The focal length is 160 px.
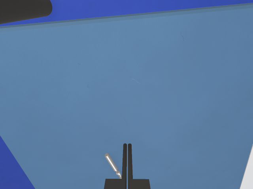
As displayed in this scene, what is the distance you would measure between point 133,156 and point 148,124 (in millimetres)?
46

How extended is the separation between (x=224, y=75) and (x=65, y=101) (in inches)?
5.38

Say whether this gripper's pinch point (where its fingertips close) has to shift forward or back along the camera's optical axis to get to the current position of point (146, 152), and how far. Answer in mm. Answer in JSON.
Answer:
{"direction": "forward", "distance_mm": 21}

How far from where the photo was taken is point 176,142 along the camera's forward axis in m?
0.170

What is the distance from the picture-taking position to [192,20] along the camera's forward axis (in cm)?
11.0

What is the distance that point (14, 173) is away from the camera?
1205mm

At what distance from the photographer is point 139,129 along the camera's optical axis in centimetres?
15.3

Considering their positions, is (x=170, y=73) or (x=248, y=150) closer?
(x=170, y=73)

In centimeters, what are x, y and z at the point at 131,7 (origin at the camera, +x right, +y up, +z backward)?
(2.6, 43.3, -77.1)

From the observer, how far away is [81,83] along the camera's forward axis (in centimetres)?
12.1

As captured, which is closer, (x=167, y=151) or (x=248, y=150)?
(x=167, y=151)

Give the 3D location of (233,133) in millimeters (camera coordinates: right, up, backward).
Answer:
(122, -44, -177)

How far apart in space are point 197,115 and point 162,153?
0.058m

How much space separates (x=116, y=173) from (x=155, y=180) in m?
0.058

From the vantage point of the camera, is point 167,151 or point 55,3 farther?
point 55,3

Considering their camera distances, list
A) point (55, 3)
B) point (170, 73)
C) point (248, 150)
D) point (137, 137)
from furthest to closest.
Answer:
point (55, 3)
point (248, 150)
point (137, 137)
point (170, 73)

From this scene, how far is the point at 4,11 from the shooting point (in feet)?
1.196

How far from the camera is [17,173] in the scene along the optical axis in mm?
1211

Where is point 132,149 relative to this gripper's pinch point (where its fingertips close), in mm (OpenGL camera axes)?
(5, -8, -16)

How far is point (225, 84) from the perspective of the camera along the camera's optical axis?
14.1 cm

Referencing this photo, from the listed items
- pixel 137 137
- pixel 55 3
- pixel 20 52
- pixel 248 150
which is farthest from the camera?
pixel 55 3

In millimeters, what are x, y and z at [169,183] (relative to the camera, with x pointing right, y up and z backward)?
(57, -119, -208)

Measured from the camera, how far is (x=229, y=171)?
0.215 m

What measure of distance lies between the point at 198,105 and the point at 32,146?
0.523 ft

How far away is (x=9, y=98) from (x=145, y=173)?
0.532 ft

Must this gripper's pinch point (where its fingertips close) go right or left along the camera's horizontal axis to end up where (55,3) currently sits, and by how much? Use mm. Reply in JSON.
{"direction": "left", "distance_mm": 329}

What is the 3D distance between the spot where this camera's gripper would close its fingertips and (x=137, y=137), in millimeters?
15
